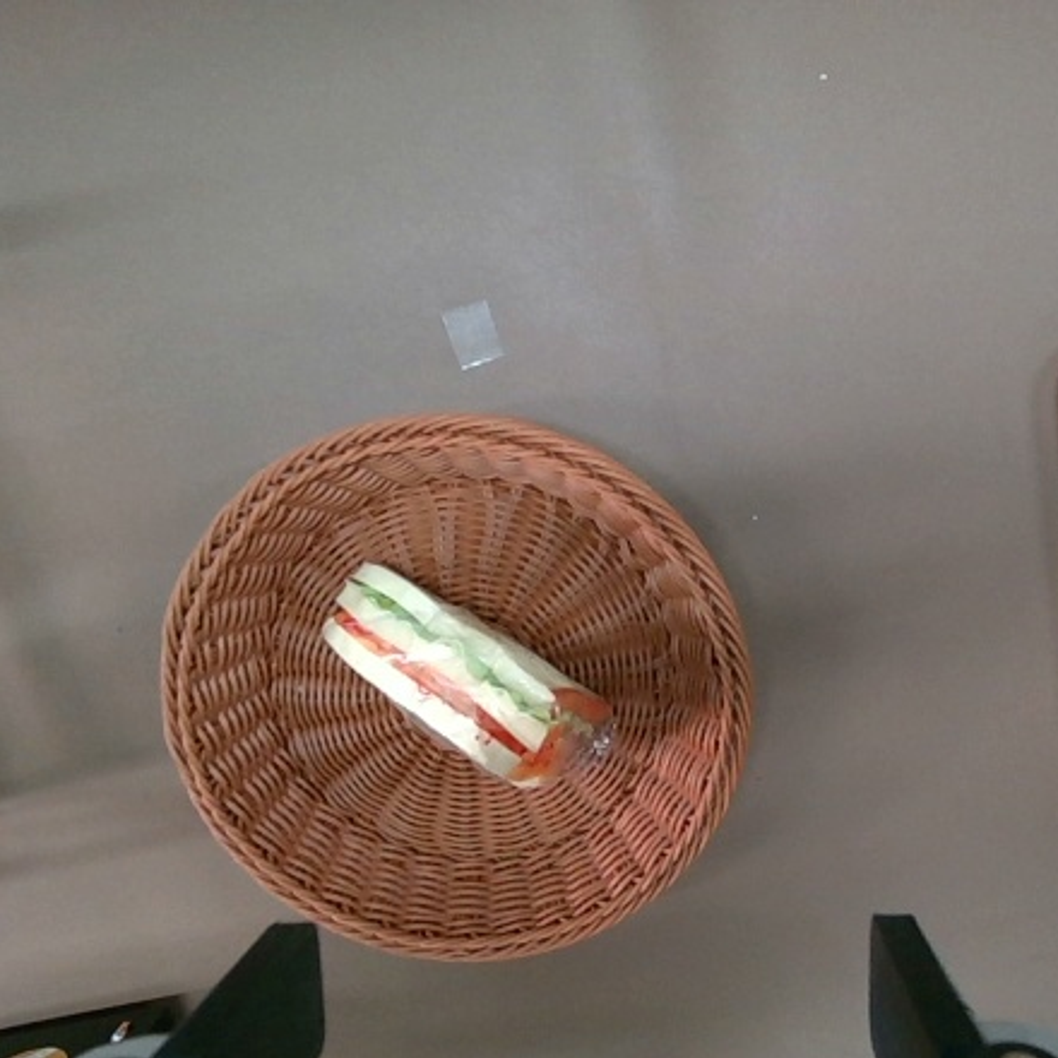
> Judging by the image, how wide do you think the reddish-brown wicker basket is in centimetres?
About 29.5 cm
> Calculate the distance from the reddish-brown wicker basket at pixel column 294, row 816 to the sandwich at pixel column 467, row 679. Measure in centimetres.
About 16.8 cm
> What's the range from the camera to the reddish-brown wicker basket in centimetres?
About 51.2 cm
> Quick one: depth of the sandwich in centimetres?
About 42.3 cm
